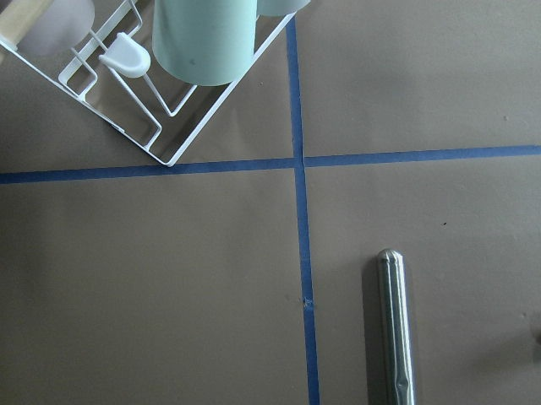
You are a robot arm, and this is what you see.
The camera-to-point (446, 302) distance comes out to 373 mm.
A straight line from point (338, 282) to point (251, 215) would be 104 mm long.
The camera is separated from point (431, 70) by 385 mm.
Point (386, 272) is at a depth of 358 mm.
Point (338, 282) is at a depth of 371 mm.
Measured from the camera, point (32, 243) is 365 mm away.
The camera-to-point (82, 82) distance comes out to 373 mm.
